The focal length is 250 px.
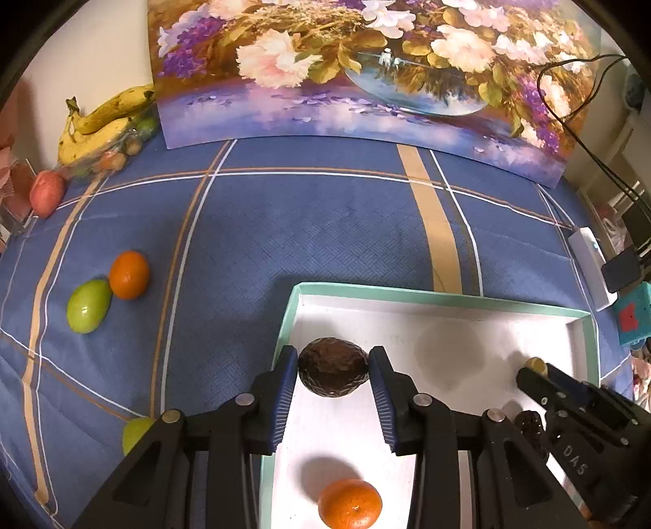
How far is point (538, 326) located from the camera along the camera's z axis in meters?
0.169

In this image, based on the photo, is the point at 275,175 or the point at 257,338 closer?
the point at 257,338

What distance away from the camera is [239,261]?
17.5 cm

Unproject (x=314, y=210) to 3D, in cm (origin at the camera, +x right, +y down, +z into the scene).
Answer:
(-1.2, -6.2, 19.7)

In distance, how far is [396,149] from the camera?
0.249m

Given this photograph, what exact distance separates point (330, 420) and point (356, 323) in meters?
0.065

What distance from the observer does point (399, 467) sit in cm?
12.5

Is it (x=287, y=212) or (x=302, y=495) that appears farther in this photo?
(x=287, y=212)

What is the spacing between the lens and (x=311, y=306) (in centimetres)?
16.0

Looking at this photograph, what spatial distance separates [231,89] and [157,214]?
6.17 inches

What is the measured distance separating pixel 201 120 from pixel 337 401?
0.317 metres

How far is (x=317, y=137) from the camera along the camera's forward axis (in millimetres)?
249

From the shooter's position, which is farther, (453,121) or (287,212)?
(453,121)

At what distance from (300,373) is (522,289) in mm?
204

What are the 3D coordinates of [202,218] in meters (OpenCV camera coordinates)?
(-0.109, -0.058, 0.190)

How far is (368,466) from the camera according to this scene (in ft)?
0.410

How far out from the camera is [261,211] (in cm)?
19.5

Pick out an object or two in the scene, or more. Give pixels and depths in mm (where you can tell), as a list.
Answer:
- red fruit (46,197)
- green fruit (88,306)
- blue checked cloth (325,228): 190 mm
- orange (350,502)
- white tray (447,299): 149 mm
